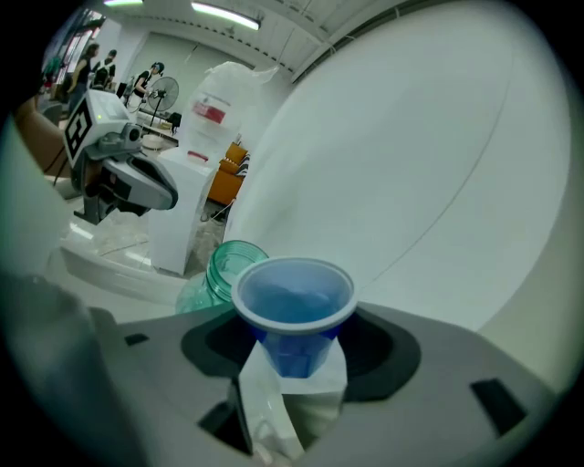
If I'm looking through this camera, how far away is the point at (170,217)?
approximately 60.4 centimeters
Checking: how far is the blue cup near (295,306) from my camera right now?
approximately 10.4 centimeters
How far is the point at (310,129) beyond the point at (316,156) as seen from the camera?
approximately 10.0 centimeters
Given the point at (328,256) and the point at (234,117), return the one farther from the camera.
the point at (234,117)
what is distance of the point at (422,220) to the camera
approximately 10.8 centimeters
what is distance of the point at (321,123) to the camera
approximately 36.8 centimeters
